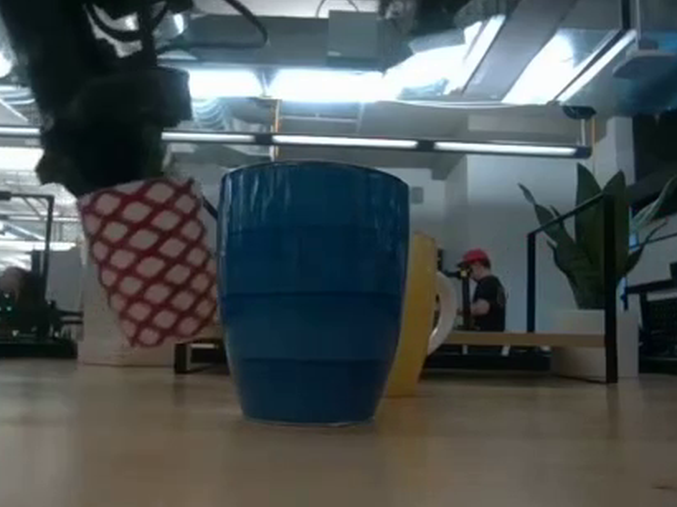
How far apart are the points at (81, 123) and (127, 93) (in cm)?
3.2
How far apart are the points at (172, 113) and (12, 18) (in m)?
0.120
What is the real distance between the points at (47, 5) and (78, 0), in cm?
2.7
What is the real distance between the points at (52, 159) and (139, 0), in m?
0.147
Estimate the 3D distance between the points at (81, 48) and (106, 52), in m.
0.018
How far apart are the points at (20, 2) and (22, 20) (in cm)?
1.1
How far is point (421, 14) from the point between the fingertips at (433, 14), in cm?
1.6
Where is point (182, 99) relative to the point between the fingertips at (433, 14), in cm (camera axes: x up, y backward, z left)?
-7.9, 2.7, 19.8
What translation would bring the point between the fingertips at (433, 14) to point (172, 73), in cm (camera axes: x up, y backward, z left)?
-6.0, 3.0, 20.5
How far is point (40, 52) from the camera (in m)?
0.359
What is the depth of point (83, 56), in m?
0.370
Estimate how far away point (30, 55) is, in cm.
35.5
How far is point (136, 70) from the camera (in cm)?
32.4
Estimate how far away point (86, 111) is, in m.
0.308
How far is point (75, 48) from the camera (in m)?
0.367
